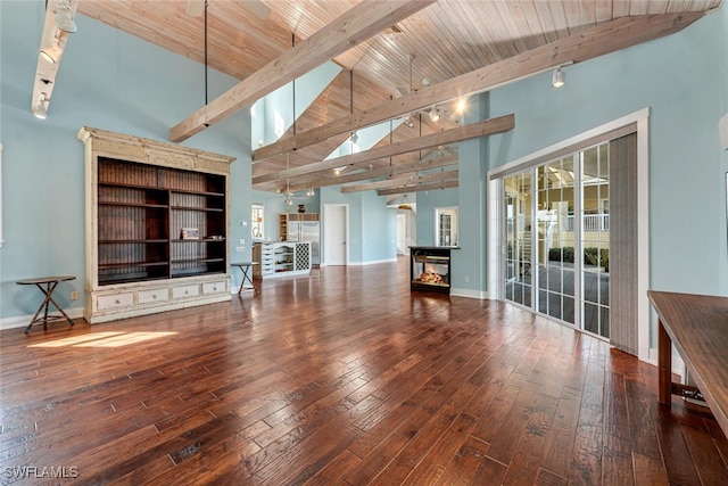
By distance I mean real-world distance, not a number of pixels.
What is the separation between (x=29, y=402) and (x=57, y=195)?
3.13 m

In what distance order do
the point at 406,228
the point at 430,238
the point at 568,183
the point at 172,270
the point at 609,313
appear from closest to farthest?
1. the point at 609,313
2. the point at 568,183
3. the point at 172,270
4. the point at 430,238
5. the point at 406,228

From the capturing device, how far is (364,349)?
10.0 ft

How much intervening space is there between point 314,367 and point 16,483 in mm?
1720

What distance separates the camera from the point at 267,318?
429 cm

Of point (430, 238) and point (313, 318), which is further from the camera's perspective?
point (430, 238)

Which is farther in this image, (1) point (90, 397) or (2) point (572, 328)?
(2) point (572, 328)

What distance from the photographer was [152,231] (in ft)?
16.0

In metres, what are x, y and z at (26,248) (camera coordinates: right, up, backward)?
(-4.26, -0.07, -3.87)

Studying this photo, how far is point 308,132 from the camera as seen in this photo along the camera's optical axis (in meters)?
5.80

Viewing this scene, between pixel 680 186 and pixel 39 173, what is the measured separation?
687 cm

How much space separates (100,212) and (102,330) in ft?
5.73

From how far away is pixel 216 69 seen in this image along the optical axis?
562cm

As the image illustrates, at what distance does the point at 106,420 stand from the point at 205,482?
994 mm

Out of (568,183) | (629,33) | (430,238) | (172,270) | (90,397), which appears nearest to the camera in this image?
(90,397)

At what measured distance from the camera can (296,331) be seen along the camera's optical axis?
12.0 feet

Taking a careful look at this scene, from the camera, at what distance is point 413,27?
384 cm

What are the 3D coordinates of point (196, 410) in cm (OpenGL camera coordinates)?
(-110, -110, -201)

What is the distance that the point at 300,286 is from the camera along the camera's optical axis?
23.3 feet

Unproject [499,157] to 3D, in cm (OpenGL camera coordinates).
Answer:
(225, 141, -507)

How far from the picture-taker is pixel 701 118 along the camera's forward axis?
2305 mm

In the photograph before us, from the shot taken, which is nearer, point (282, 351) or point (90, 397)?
point (90, 397)

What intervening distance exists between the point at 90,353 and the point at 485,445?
3.60m
